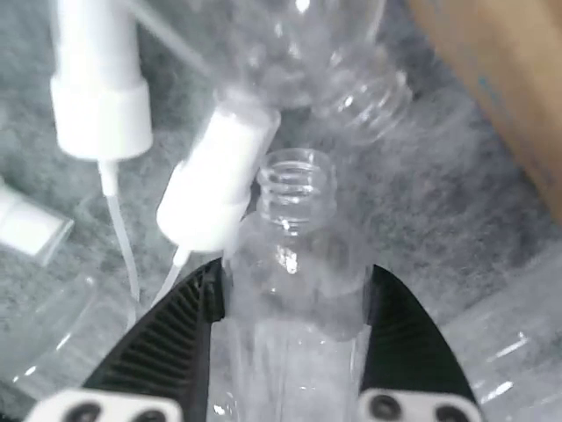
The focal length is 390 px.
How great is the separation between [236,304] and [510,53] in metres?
0.097

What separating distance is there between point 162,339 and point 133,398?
0.019 m

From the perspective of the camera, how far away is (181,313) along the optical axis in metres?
0.104

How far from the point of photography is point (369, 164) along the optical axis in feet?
0.387

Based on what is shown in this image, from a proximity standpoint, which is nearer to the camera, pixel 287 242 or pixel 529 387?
pixel 287 242

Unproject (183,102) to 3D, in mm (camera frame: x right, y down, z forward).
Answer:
(-30, -31, 112)

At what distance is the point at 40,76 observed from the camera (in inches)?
4.35

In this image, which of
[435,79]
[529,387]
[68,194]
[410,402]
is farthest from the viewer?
[529,387]

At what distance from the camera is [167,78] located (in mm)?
109

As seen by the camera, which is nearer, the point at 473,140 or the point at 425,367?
the point at 425,367

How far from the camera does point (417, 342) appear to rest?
3.74 inches

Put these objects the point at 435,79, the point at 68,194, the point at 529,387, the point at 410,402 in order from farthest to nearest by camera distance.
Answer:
the point at 529,387 → the point at 68,194 → the point at 435,79 → the point at 410,402

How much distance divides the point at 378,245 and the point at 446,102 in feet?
0.158

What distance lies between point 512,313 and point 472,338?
0.68 inches

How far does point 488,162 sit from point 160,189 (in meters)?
0.100

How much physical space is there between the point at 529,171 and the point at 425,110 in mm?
32

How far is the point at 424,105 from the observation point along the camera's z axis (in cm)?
10.9

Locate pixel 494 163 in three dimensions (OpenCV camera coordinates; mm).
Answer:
(60, -14, 116)

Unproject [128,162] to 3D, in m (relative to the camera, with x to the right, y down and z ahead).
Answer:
(-0.049, -0.015, 0.121)

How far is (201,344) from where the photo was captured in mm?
98

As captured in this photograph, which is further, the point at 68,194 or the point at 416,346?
the point at 68,194

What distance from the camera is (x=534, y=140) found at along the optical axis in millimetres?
75

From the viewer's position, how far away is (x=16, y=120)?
11.7 centimetres
